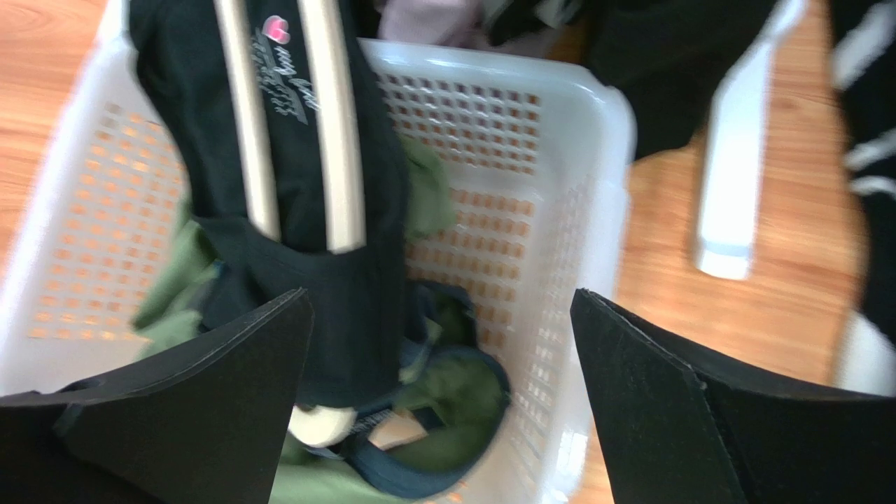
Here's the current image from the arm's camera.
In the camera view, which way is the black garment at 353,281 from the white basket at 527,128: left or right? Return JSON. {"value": "left"}
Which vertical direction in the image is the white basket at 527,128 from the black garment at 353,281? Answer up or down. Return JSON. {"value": "up"}
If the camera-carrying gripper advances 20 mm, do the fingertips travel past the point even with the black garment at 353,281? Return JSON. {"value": false}
